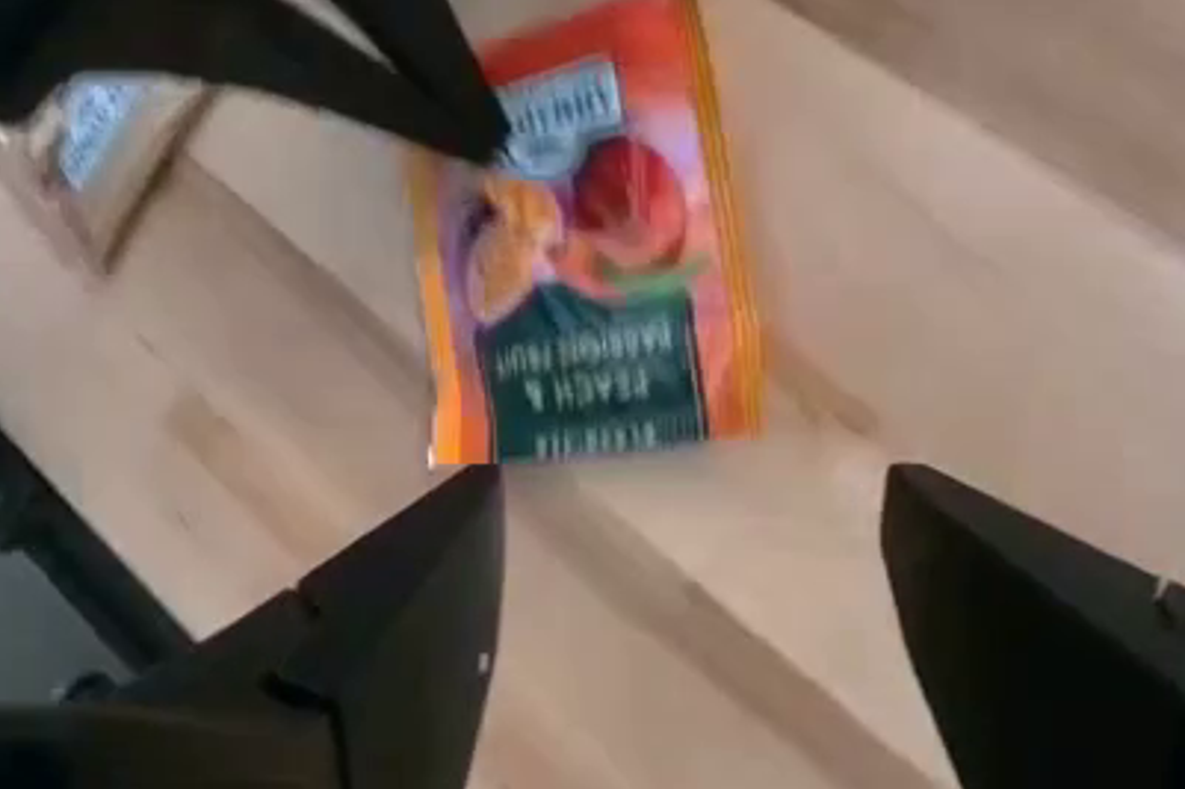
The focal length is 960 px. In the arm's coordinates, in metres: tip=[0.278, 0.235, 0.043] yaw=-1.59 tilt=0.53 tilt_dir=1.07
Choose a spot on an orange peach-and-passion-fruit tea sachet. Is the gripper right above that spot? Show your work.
Orange peach-and-passion-fruit tea sachet: at (592, 332)
Where the gripper would land: (834, 414)
Error right in the image: about -0.041 m
Error up in the image: about 0.011 m
Image right, in the arm's axes = (cos(yaw), sin(yaw)) = (cos(-1.59), sin(-1.59)) = (-0.019, -1.000)
Image up, in the arm's axes = (-sin(yaw), cos(yaw)) = (1.000, -0.019)
Move = error right * image right + error up * image up = -0.041 * (-0.019, -1.000) + 0.011 * (1.000, -0.019) = (0.012, 0.041) m
Goal = tip + move = (0.278, 0.235) + (0.012, 0.041) = (0.290, 0.276) m
Length of the move = sqrt(0.012^2 + 0.041^2) = 0.043 m
Lined up (within 0.02 m)? 0.043 >= 0.02, so no
